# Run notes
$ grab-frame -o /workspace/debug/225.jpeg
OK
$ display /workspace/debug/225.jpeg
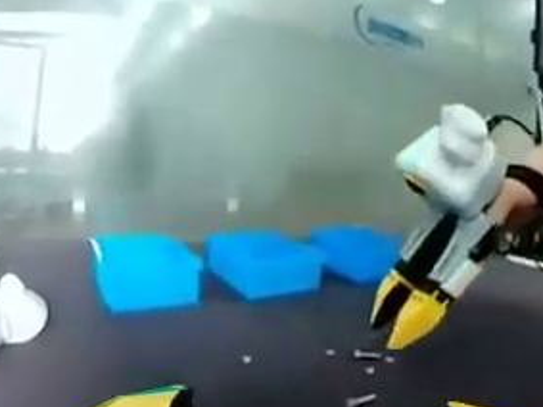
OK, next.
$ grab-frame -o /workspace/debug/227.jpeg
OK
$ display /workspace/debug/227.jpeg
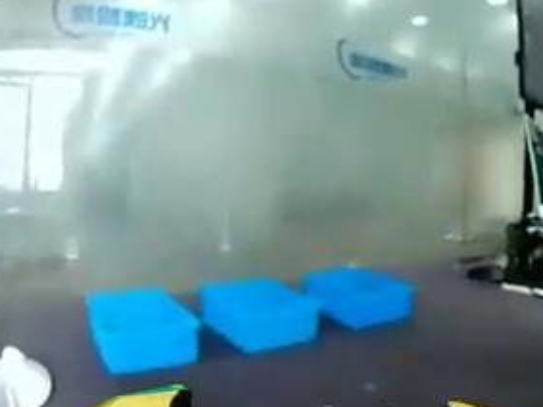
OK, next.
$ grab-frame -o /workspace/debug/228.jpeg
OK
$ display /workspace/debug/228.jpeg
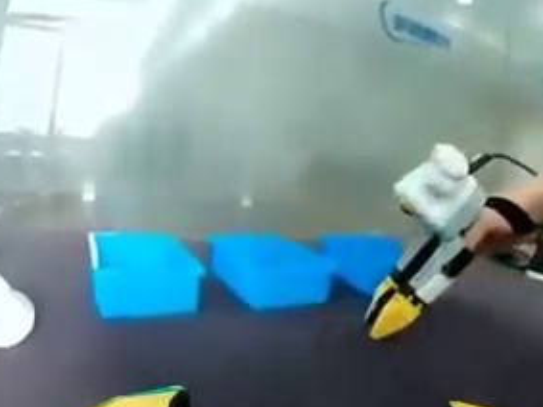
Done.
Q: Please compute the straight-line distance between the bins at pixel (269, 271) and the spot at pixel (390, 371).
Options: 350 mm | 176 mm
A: 176 mm
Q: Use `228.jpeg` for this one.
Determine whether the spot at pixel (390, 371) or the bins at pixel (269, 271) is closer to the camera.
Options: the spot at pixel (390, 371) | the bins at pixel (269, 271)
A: the spot at pixel (390, 371)
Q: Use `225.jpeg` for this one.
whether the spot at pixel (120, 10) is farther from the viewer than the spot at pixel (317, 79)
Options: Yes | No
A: No
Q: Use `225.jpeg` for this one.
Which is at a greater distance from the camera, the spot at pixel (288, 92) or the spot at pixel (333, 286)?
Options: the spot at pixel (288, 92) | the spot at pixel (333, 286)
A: the spot at pixel (288, 92)
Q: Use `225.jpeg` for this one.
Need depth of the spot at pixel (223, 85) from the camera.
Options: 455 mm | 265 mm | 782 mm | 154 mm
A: 782 mm
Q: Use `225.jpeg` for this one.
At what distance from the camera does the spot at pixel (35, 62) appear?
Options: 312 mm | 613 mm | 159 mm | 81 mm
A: 613 mm
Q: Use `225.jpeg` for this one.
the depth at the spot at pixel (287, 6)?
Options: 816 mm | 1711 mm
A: 816 mm
